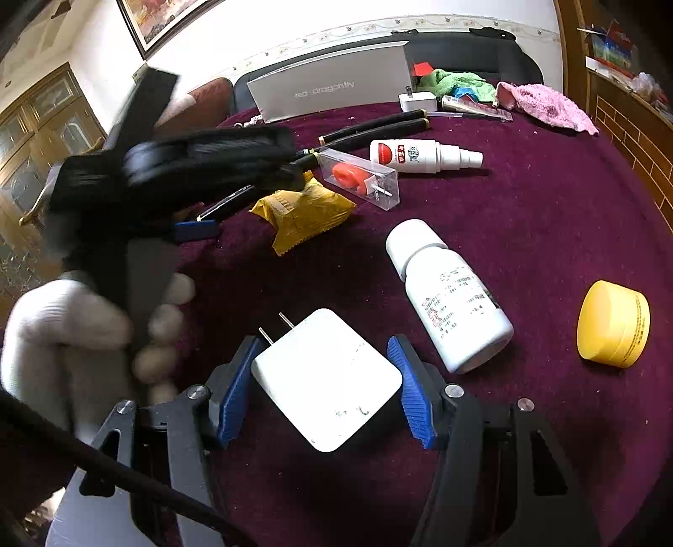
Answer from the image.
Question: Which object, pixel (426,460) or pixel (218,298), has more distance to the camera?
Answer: Pixel (218,298).

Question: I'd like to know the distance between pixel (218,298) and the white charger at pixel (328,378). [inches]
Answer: Approx. 4.7 inches.

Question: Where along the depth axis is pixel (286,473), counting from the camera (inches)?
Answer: Approx. 3.8 inches.

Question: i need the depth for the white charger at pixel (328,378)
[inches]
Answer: Approx. 3.8 inches.

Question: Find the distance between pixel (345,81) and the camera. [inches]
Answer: Approx. 12.7 inches.

